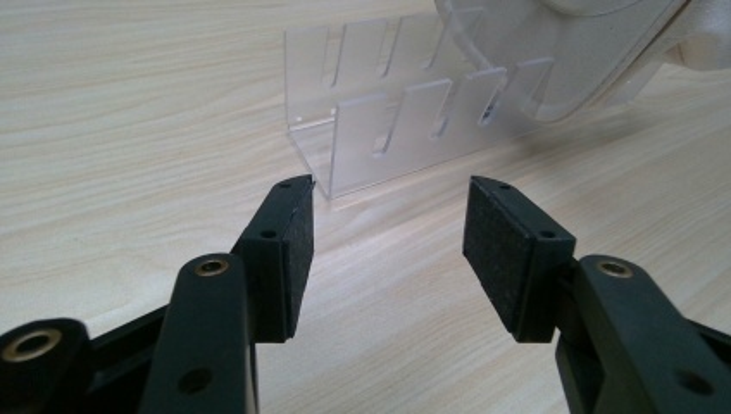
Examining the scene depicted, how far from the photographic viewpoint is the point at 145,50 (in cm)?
28.5

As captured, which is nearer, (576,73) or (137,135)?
(576,73)

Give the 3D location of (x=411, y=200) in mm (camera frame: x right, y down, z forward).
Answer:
(29, -3, 226)

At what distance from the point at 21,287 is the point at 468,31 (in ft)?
0.962

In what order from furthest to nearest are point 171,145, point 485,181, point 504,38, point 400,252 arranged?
1. point 504,38
2. point 171,145
3. point 400,252
4. point 485,181

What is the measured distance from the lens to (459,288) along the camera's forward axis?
19.3 cm

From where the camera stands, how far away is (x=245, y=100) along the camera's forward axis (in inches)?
10.40

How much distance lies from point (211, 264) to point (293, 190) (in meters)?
0.034

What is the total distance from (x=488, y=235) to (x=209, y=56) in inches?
10.93

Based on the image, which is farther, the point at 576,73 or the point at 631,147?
the point at 631,147

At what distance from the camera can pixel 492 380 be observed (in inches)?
6.52

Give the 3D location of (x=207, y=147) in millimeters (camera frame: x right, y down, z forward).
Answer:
(-97, -36, 231)

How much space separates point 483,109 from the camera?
0.223 meters

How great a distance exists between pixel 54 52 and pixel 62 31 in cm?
2.9

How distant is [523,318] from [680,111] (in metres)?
0.375

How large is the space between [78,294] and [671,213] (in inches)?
13.72

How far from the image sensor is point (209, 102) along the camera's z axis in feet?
0.846

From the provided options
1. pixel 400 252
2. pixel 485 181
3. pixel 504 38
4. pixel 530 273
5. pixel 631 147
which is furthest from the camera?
pixel 631 147

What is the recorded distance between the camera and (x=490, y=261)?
0.316 ft

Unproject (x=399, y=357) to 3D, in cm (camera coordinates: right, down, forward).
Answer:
(1.6, 6.8, 16.7)

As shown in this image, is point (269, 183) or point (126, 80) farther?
point (126, 80)

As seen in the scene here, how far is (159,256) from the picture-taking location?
18.1cm

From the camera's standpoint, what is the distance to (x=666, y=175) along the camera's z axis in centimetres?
27.6
